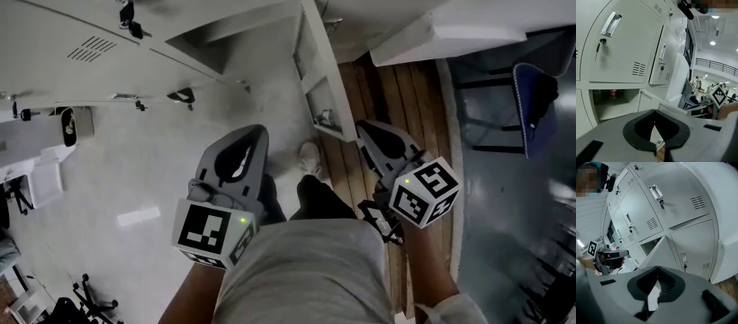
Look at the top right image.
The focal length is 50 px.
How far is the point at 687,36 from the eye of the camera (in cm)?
323.7

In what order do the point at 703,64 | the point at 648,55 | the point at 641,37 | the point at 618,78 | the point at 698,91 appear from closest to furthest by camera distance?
the point at 618,78 < the point at 641,37 < the point at 648,55 < the point at 698,91 < the point at 703,64

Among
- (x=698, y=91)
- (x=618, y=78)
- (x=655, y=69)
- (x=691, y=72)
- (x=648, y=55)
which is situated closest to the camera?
(x=618, y=78)

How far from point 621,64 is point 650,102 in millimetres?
221

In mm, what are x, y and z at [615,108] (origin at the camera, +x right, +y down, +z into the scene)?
(-306, 204, 314)

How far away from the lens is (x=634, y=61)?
0.23 meters

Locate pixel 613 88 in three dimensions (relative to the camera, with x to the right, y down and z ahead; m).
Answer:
(-0.178, 0.029, 0.188)

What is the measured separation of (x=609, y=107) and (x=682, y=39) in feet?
4.20

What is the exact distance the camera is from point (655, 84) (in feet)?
1.22

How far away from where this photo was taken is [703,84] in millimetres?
5008

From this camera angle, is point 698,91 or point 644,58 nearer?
point 644,58

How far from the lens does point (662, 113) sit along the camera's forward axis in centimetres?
8.8

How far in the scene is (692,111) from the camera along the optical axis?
16.7 centimetres

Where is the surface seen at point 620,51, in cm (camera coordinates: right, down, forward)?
(-13.9, -11.6, 17.1)

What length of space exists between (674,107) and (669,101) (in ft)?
1.22

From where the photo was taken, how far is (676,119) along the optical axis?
61 mm

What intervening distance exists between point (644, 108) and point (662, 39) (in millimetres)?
433

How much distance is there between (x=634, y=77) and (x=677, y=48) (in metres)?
0.53

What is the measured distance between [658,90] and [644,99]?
174 millimetres

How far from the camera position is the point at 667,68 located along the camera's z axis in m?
0.44

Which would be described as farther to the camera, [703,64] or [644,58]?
[703,64]

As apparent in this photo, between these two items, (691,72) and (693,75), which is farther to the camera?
(693,75)

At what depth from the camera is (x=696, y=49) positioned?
5664 millimetres
